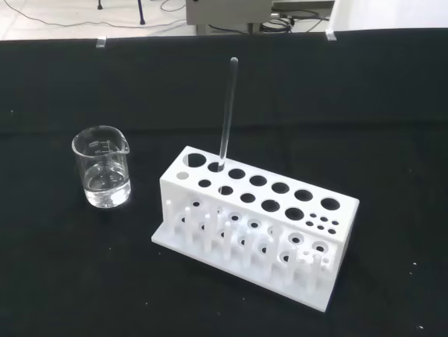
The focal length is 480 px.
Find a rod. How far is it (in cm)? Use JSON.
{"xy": [227, 111], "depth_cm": 53.5}
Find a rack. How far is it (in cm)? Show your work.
Position in the image: (261, 228)
Opposite edges: (161, 197), (343, 256)
Apparent span = sqrt((343 - 161)^2 + (256 - 197)^2) = 191 px
Real span: about 23.0 cm
Distance = focal length * real span / apparent span = 480 * 23.0 / 191 = 57.8 cm
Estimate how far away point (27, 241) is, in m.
0.626
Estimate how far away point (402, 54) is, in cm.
97.9
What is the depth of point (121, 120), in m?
0.824
